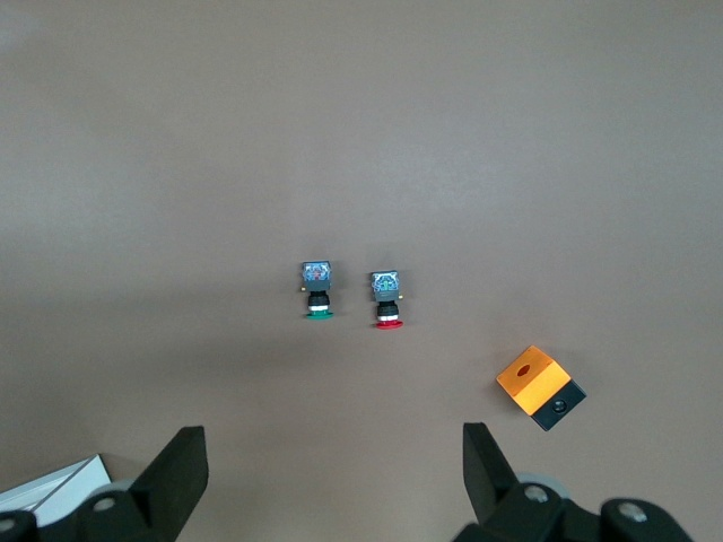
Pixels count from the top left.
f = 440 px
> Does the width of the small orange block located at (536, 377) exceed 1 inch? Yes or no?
Yes.
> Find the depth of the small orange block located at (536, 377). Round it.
~54 centimetres.
